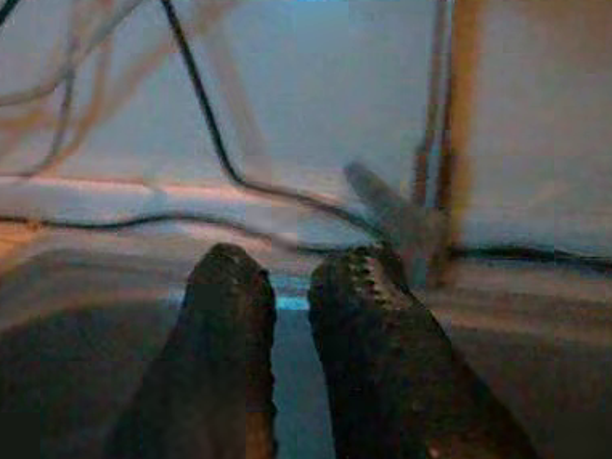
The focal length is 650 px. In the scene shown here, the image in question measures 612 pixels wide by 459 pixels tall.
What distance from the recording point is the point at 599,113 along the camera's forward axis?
1.381 ft

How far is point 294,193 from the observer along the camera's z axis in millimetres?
467

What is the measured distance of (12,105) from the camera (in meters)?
0.49

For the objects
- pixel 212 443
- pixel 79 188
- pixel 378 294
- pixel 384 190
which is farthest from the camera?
pixel 79 188

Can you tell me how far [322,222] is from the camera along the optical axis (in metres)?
0.46

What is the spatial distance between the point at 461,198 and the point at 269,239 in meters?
0.14

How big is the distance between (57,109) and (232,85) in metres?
0.15

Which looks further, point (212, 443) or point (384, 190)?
point (384, 190)

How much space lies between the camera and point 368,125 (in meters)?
0.44

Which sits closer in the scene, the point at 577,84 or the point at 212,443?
the point at 212,443

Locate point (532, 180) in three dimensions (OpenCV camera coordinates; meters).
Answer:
(0.151, -0.033, 0.444)

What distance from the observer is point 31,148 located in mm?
501

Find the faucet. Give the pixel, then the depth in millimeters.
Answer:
(439,71), 379 millimeters

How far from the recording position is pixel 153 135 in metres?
0.48

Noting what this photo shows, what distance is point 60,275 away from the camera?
40.9 cm

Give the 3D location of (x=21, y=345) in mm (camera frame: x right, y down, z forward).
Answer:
(-159, 65, 347)

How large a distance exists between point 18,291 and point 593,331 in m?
0.34

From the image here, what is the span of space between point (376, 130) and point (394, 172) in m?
0.03
